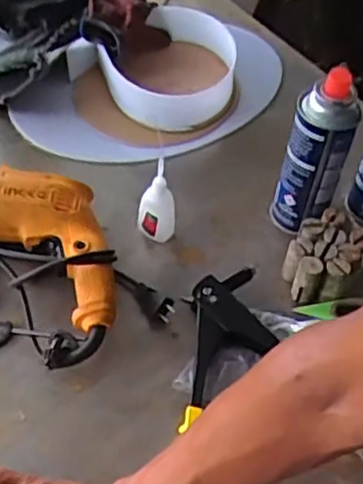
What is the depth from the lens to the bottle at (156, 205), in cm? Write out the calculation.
Edges: (160, 157), (160, 243)
Physical span across the view: about 9.8 cm
Apparent span = 243 - 157 = 86 px
Focal length: about 690 px
Depth = focal length * physical span / apparent span = 690 * 9.8 / 86 = 78.6 cm
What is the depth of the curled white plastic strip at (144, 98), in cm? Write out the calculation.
Edges: (96, 56), (237, 56)
Physical span across the view: about 19.4 cm
Apparent span = 237 - 96 = 141 px
Depth = focal length * physical span / apparent span = 690 * 19.4 / 141 = 94.9 cm
